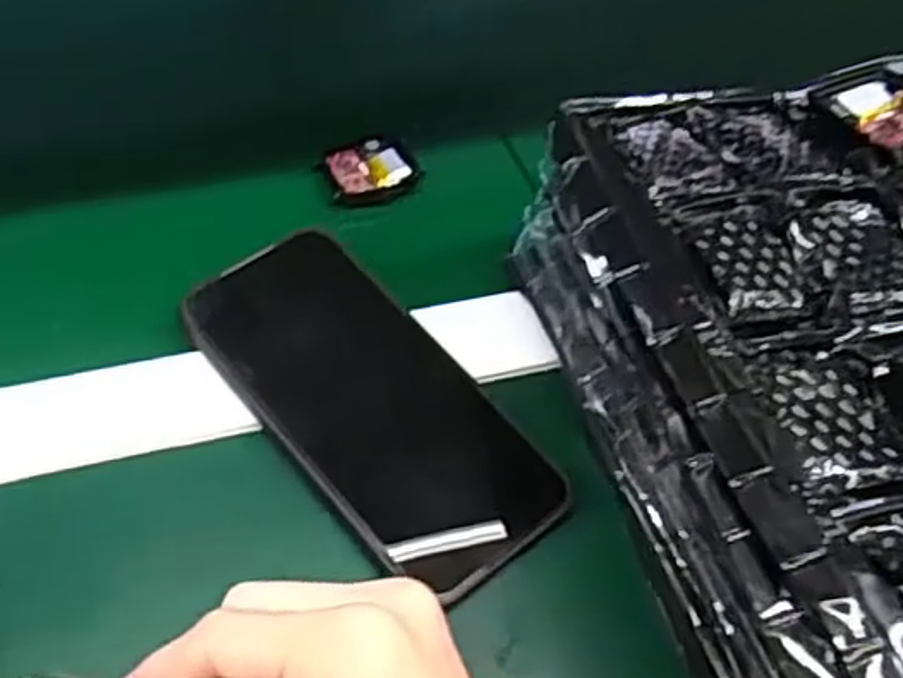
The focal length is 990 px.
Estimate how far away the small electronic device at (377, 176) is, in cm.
47.8
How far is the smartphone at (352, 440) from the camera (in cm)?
39.0
